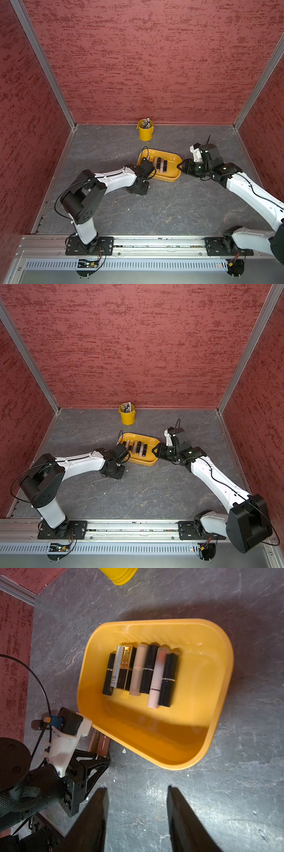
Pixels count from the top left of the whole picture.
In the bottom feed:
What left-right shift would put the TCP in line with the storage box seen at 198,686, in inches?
3.6 in right.
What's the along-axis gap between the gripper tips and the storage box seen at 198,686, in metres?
About 0.159 m.
